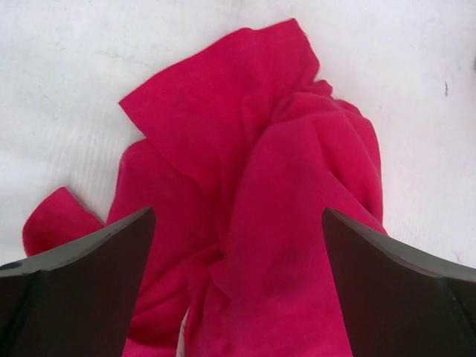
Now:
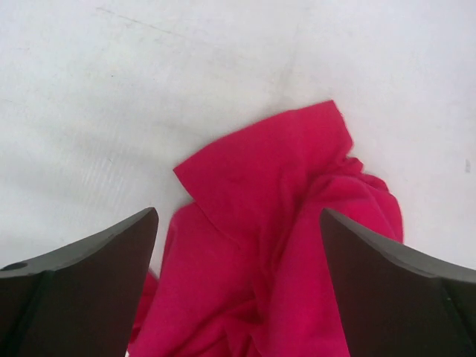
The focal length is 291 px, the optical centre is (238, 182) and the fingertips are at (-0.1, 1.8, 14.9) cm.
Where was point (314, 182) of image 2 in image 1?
[278, 108]
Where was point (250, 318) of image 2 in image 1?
[211, 260]
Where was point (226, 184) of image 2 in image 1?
[180, 115]
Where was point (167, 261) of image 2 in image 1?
[117, 205]
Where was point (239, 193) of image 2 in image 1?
[195, 126]
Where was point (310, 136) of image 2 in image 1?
[272, 59]
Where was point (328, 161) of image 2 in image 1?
[293, 86]
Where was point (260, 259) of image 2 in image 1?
[222, 196]
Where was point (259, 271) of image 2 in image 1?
[221, 208]
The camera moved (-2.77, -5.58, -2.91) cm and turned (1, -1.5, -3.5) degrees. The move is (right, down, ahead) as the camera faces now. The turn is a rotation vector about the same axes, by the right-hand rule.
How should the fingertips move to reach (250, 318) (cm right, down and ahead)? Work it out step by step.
Same point in image 1: (211, 260)
Lens distortion: small
Corrected for the turn = (211, 260) rotated by (-1, 1.5, 3.5) degrees = (214, 264)
Shift in y = 264 − 318 = -54 px
Pixels from centre = 264 − 182 = 82 px
Depth = (focal length × move down − pixels from centre × move ahead) / shift = (291 × (-5.58) − 82 × (-2.91)) / (-54) = (-1623.78 − (-238.62)) / (-54) = -1385.16 / (-54) = 25.7 cm
Right of the camera = (x − centre x) × depth / focal length = (250 − 238) × 25.7 / 291 = 1.1 cm
Down from the camera = (y − centre y) × depth / focal length = (318 − 182) × 25.7 / 291 = 12.0 cm
Offset = (right, down, depth) − fingertips = (1.1, 12.0, 25.7) − (-0.1, 1.8, 14.9) = (1.2, 10.2, 10.8) cm
If I closed now, would that point be between the fingertips? no
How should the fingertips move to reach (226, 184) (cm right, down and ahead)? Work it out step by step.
Same point in image 1: (180, 115)
Lens distortion: small
Corrected for the turn = (180, 115) rotated by (-1, 1.5, 3.5) degrees = (192, 117)
Shift in y = 117 − 184 = -67 px
Pixels from centre = 117 − 182 = -65 px
Depth = (focal length × move down − pixels from centre × move ahead) / shift = (291 × (-5.58) − (-65) × (-2.91)) / (-67) = (-1623.78 − 189.15) / (-67) = -1812.93 / (-67) = 27.1 cm
Right of the camera = (x − centre x) × depth / focal length = (226 − 238) × 27.1 / 291 = -1.1 cm
Down from the camera = (y − centre y) × depth / focal length = (184 − 182) × 27.1 / 291 = 0.2 cm
Offset = (right, down, depth) − fingertips = (-1.1, 0.2, 27.1) − (-0.1, 1.8, 14.9) = (-1.0, -1.6, 12.2) cm
If I closed now, would that point be between the fingertips? no
